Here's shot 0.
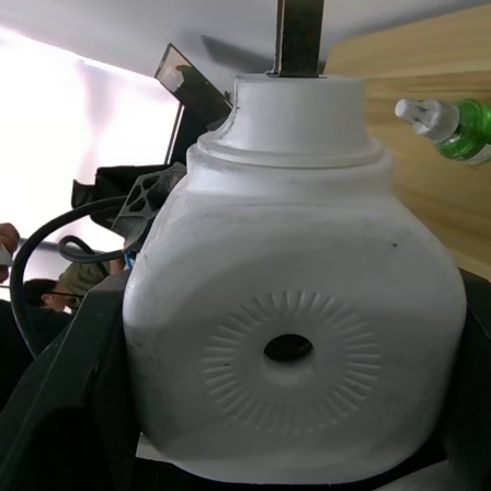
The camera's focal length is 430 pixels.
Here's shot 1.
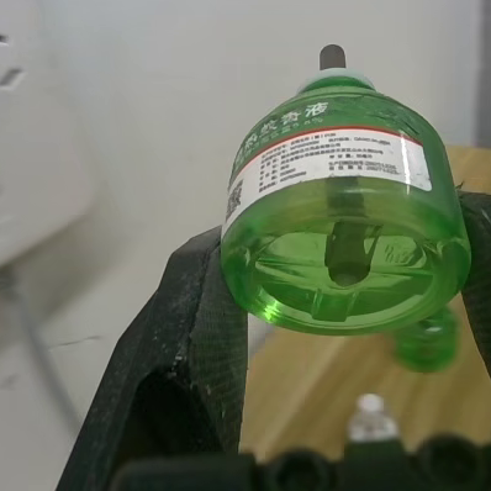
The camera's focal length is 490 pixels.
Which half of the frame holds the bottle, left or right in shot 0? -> right
